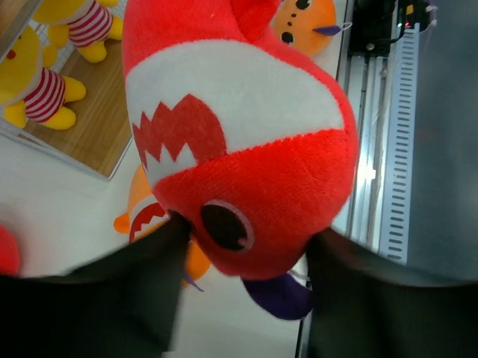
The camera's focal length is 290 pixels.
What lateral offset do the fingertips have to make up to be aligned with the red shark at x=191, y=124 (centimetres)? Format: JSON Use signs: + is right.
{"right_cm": -2.0}
